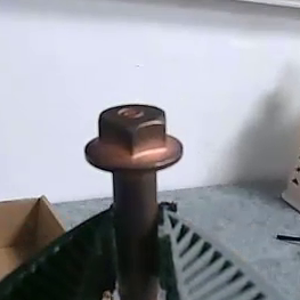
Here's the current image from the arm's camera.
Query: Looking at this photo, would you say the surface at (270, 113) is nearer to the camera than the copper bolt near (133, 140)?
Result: no
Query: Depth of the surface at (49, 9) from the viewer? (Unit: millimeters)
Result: 488mm
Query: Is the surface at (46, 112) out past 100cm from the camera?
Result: no
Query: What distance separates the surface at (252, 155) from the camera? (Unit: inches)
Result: 28.3in
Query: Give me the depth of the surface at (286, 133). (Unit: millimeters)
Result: 739mm
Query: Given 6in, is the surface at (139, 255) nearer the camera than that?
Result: yes
